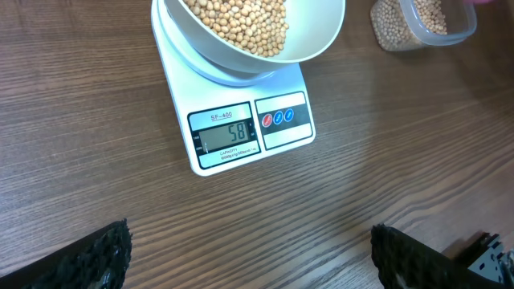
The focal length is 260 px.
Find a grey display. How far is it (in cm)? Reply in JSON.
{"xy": [229, 135], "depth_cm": 26.2}
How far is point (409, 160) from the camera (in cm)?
40.0
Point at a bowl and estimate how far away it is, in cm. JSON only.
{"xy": [315, 16], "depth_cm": 26.2}
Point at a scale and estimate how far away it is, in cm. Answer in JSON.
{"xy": [245, 113], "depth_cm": 27.0}
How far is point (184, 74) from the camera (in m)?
0.246
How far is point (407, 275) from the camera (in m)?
0.079
